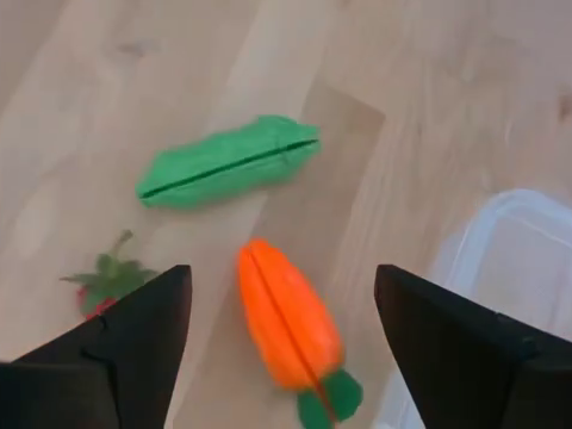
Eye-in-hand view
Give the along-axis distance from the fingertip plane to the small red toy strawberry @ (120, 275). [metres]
Approximately 0.06 m
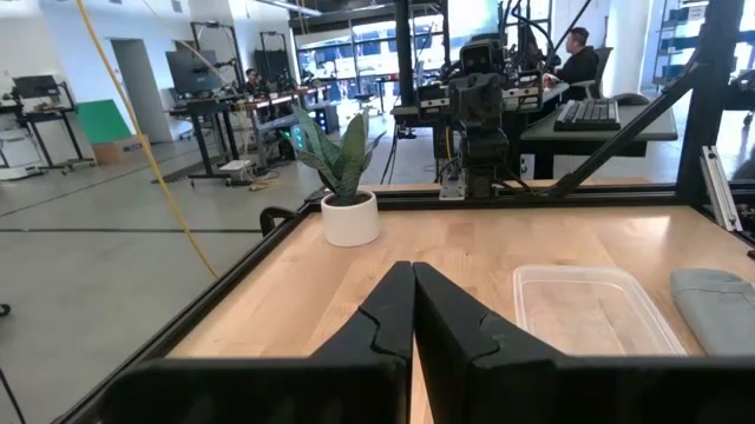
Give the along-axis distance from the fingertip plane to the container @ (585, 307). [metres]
Approximately 0.27 m
